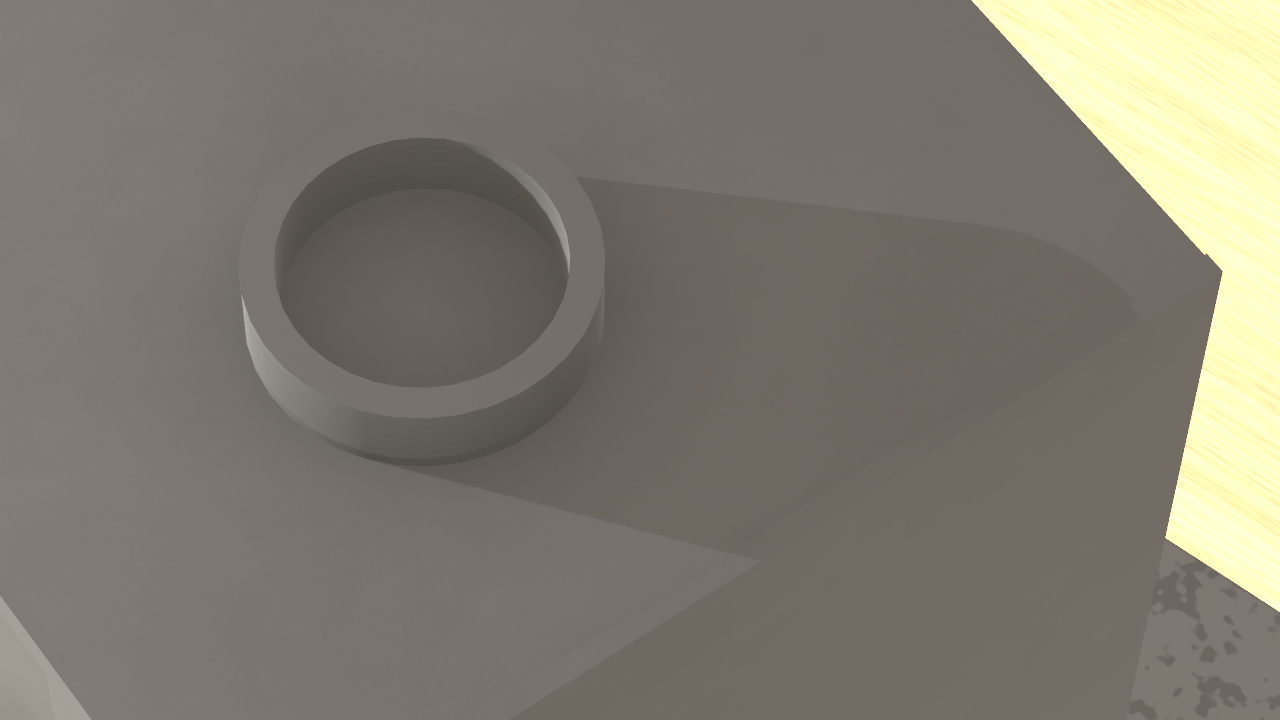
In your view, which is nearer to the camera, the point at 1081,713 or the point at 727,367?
the point at 727,367

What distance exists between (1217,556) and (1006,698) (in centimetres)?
94.1

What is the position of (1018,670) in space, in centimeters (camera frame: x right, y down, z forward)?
(10.9, 9.0, 140.2)

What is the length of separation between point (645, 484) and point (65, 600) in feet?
0.491

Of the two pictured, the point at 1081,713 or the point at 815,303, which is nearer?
the point at 815,303

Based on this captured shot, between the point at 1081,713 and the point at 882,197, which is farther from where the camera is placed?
the point at 1081,713

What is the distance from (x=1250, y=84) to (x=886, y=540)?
49.36 inches

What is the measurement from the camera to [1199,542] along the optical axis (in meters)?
2.343

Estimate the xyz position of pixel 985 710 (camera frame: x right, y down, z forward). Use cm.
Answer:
(10.0, 10.2, 141.0)

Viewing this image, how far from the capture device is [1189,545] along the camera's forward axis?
2.342 metres

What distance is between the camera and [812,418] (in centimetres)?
124.9

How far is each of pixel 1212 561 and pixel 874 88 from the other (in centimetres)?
107.0

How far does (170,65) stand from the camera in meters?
1.304

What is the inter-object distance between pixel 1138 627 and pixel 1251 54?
3.583 feet

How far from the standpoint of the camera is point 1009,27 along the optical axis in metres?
2.499

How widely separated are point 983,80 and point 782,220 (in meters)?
0.071

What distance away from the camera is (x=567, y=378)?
1.239 m

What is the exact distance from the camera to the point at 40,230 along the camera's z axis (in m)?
1.276

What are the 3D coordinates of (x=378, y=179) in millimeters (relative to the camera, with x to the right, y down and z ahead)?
(-69, -47, 1277)

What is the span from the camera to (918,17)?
1.315 metres

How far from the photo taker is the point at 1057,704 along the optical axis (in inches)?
56.89
